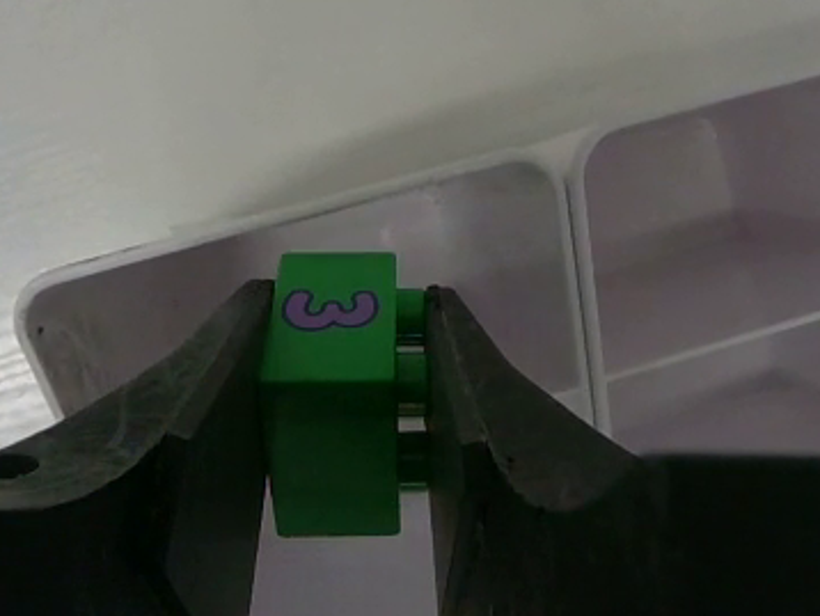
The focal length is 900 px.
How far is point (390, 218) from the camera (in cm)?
28.5
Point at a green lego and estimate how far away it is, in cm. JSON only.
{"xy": [335, 392], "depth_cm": 12.2}
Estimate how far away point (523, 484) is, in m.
0.070
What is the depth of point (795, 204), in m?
0.262
